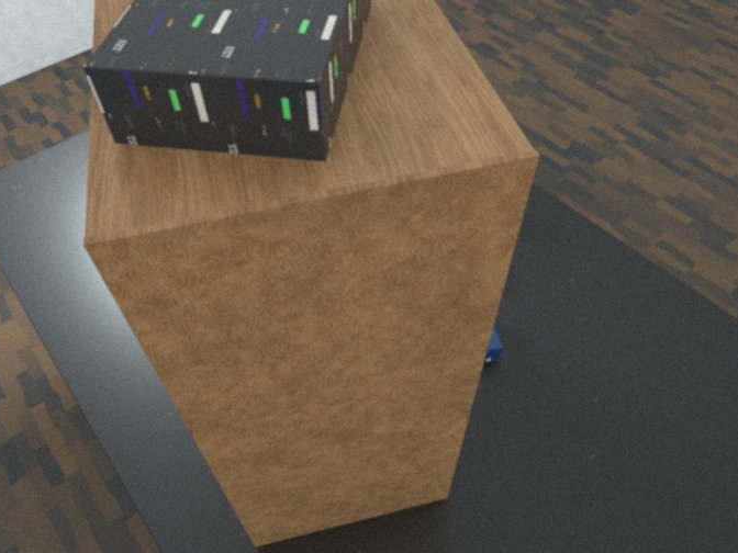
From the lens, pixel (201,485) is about 0.992 m away.
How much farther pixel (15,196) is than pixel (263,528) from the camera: 0.542 m.
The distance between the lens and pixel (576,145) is 2.700 m.
